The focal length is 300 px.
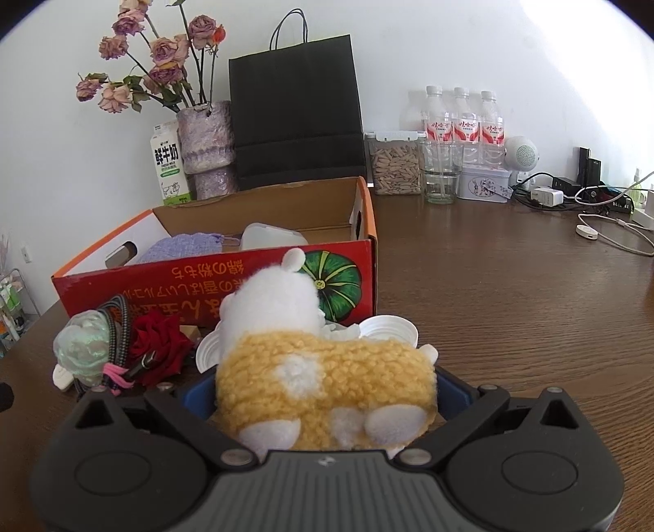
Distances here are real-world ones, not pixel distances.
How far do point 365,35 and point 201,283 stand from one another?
0.627 meters

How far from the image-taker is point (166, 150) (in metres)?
0.570

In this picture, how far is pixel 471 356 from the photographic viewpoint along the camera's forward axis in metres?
0.189

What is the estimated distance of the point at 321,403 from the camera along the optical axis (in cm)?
11.5

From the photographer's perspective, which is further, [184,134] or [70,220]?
[70,220]

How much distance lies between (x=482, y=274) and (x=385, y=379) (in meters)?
0.215

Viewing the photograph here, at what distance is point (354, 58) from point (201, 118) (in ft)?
1.136

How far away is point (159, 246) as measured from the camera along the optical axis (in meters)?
0.315

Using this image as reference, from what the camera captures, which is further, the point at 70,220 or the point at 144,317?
the point at 70,220

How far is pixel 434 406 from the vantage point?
114 millimetres

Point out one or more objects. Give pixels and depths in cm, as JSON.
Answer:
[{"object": "yellow-and-white plush alpaca", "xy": [323, 368], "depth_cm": 12.1}]

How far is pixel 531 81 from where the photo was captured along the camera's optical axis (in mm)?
445

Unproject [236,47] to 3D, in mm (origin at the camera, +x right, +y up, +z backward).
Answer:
(-207, 565, -498)

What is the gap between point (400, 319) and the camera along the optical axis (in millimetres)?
205

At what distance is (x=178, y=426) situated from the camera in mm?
65

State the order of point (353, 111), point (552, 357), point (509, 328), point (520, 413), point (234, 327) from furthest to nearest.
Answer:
point (353, 111)
point (509, 328)
point (552, 357)
point (234, 327)
point (520, 413)

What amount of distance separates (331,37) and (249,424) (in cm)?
70.8

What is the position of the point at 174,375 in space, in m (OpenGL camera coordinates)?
(-0.112, -0.058, -0.198)
